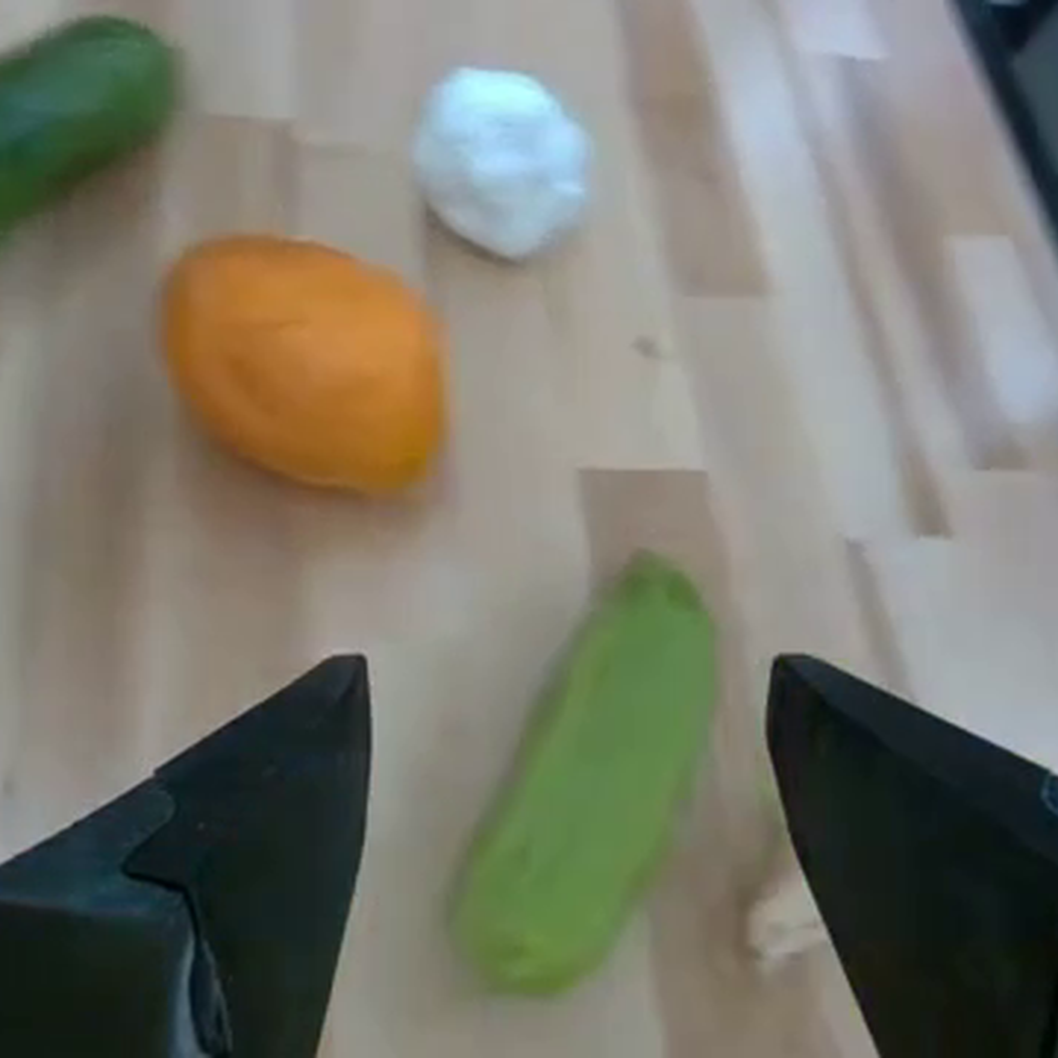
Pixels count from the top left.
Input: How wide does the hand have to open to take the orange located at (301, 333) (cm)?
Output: Looks like 7.5 centimeters.
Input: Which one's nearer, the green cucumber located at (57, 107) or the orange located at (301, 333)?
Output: The orange is closest.
